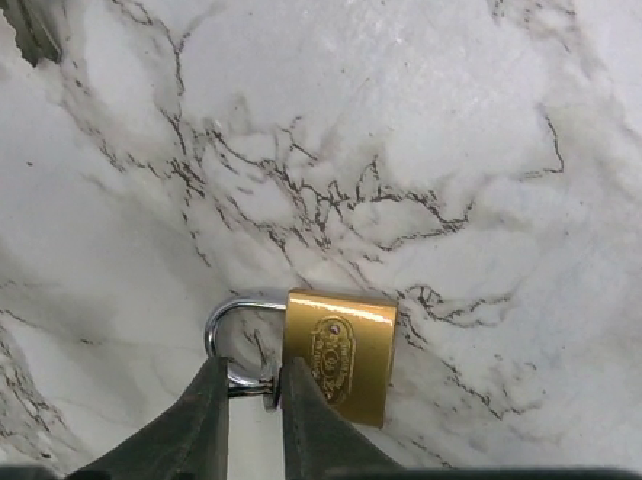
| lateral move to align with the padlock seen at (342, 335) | 2 cm to the right. |
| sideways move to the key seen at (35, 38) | 7 cm to the left. |
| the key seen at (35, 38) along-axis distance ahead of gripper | 9 cm. |
